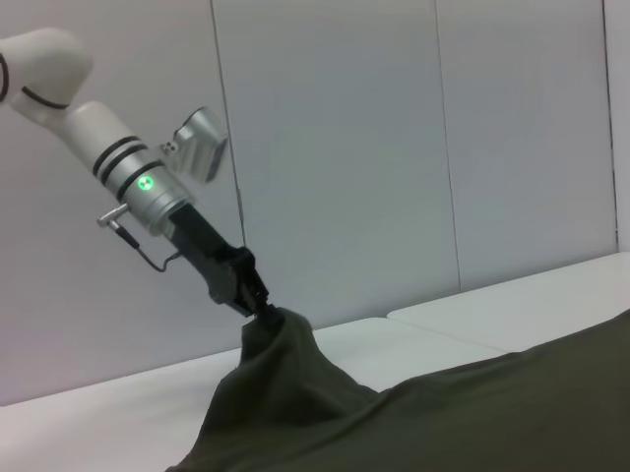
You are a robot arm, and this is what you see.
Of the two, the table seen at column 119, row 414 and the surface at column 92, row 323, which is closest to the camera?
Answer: table seen at column 119, row 414
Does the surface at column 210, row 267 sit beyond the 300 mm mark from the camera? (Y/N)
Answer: Y
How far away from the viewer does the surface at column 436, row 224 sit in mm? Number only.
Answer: 1036
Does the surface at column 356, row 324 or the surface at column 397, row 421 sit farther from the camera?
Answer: surface at column 356, row 324
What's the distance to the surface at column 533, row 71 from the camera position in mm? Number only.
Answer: 1093
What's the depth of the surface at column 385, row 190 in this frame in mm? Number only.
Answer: 979
